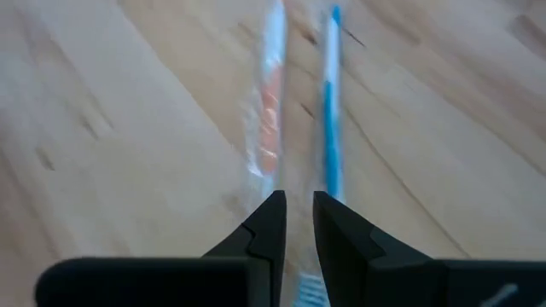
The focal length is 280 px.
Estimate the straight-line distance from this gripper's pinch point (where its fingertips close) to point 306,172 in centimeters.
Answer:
3.4

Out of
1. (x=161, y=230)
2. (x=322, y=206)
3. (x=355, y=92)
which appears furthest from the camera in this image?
(x=355, y=92)

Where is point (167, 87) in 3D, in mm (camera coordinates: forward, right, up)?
(160, -61, 39)

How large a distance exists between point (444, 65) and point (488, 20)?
48mm

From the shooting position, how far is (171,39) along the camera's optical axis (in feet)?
0.563

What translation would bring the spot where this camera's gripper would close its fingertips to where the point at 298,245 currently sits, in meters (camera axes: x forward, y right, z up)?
(0.019, 0.001, -0.023)

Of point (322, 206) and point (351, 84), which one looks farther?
point (351, 84)

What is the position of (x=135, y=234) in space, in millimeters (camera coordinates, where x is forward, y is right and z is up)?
(133, -67, -38)

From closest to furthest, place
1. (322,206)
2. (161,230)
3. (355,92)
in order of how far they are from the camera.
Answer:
(322,206)
(161,230)
(355,92)

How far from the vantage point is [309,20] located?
0.175m

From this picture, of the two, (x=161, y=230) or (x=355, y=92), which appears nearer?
(x=161, y=230)

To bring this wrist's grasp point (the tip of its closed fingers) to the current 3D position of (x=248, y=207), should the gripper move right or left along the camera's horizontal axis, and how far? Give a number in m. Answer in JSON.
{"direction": "left", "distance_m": 0.022}

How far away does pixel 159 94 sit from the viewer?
0.159 meters

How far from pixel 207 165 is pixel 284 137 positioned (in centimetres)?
4.3

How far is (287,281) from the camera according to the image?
0.121m

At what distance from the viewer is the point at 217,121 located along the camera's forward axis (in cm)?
15.3

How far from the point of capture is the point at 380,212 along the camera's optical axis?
136 millimetres

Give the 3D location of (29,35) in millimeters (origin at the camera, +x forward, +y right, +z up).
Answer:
(173, -153, 75)

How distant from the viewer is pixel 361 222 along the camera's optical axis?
7.7 cm

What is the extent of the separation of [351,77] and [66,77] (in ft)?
0.553

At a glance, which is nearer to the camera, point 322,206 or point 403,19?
point 322,206

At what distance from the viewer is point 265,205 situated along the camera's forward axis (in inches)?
3.53

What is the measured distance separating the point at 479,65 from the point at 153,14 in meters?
0.205

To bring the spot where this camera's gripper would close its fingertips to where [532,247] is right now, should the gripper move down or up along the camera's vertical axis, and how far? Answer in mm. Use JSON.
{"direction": "down", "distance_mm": 26}

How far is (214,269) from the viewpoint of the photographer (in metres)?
0.035

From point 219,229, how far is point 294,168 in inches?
1.88

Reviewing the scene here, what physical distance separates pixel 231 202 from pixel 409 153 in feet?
0.315
